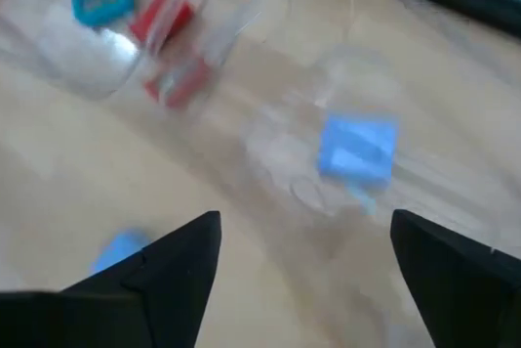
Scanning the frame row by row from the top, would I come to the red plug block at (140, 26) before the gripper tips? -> Yes.
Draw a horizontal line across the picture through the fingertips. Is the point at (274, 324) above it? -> No.
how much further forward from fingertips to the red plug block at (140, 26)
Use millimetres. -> 251 millimetres.
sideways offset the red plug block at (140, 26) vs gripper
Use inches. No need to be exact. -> Left 6 inches.
